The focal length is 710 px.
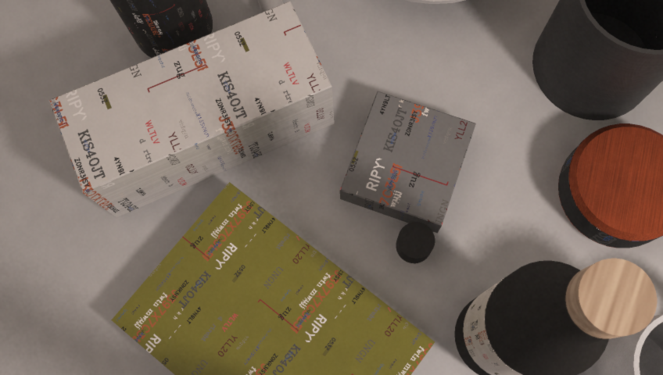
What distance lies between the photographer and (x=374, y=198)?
0.499 metres

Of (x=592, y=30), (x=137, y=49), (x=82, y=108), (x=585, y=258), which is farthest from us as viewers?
(x=137, y=49)

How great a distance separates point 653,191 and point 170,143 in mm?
328

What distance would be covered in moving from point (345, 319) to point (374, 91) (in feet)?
0.586

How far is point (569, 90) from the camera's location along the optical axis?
512mm

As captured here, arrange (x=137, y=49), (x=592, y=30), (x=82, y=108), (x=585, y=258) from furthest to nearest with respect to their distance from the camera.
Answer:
1. (x=137, y=49)
2. (x=585, y=258)
3. (x=82, y=108)
4. (x=592, y=30)

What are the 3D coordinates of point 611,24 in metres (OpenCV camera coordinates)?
(0.219, -0.127, 0.555)

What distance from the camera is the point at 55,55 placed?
1.850 feet

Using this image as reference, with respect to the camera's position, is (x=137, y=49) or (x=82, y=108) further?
(x=137, y=49)

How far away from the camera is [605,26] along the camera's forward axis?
555mm

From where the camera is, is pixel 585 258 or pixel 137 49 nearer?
pixel 585 258

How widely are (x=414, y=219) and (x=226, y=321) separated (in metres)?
0.149

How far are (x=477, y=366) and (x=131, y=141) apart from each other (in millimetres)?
268

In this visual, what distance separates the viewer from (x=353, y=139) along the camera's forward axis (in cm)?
53.9

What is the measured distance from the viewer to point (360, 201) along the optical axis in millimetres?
513

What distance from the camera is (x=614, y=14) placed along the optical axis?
1.814ft

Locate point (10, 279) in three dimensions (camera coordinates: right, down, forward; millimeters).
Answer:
(-233, 67, 517)

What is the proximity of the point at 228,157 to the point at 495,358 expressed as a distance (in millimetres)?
234

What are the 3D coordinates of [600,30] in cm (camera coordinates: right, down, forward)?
(16.5, -9.6, 43.6)

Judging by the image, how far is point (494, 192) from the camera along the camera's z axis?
525 millimetres

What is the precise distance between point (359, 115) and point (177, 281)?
184 mm

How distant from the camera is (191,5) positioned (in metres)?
0.502
